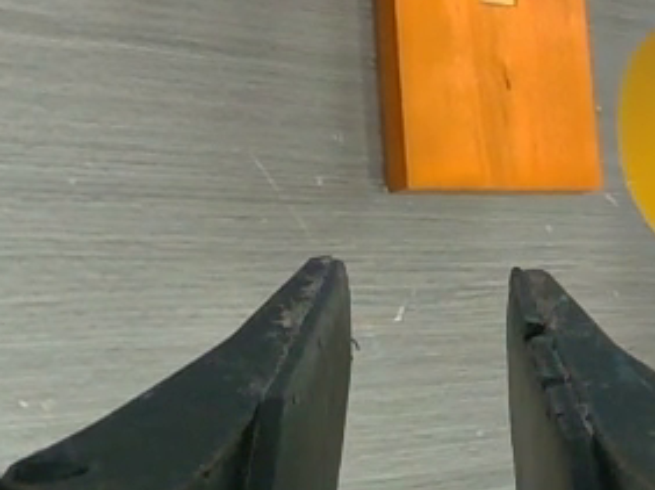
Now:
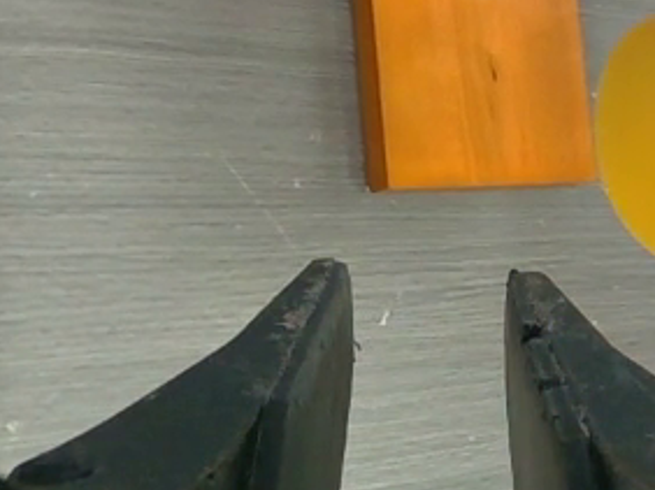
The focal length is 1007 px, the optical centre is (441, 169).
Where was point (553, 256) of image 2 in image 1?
[559, 261]
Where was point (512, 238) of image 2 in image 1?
[520, 241]
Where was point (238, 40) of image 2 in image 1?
[267, 42]
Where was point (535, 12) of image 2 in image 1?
[546, 26]
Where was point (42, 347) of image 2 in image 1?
[77, 328]
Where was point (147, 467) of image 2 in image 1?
on the gripper
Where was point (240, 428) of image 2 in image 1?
on the gripper
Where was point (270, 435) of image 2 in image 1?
on the gripper
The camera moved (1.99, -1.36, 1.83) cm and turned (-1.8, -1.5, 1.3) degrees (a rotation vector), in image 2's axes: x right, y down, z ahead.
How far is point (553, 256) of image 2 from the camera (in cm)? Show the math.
Same point in image 1: (559, 261)
Lens distortion: small
With the camera's turn undone = (559, 261) rotated by (1.8, 1.5, -1.3) degrees = (587, 226)
Parallax in x = 587 - 553 = 34 px
Pixels from centre = 587 - 441 = 146 px
Depth = (focal length * move right - pixels from centre * move ahead) / parallax = (1007 * 1.99 - 146 * 1.83) / 34 = (2003.93 - 267.18) / 34 = 1736.75 / 34 = 51.1 cm
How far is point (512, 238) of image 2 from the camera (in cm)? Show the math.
Same point in image 1: (520, 241)
Lens distortion: small
With the camera's turn undone = (520, 241) rotated by (1.8, 1.5, -1.3) degrees = (548, 207)
Parallax in x = 548 - 512 = 36 px
Pixels from centre = 548 - 441 = 107 px
Depth = (focal length * move right - pixels from centre * move ahead) / parallax = (1007 * 1.99 - 107 * 1.83) / 36 = (2003.93 - 195.81) / 36 = 1808.12 / 36 = 50.2 cm
